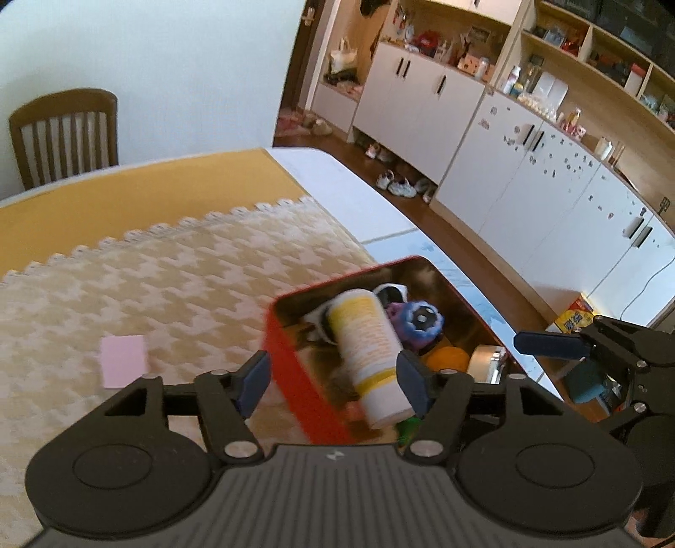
Which sits in front relative to the camera, the blue round toy @ [420, 322] or the red tin box @ [291, 362]?
the red tin box
What's the spatial distance between the blue round toy @ [420, 322] and the red tin box @ [291, 362]?
12.1 cm
How long would a straight line from the silver lid @ [484, 362] to the cream patterned cloth @ [147, 287] be?
31.7 cm
Find the distance between the point at [527, 128] and the camera.
138.9 cm
Given the silver lid @ [484, 362] and the cream patterned cloth @ [147, 287], return the one farther from the camera.
the cream patterned cloth
How far away does the point at [400, 122] sit from the point where this was shot?
207.0 cm
How far into the scene is the point at [463, 368], counting from the camera?
24.0 cm
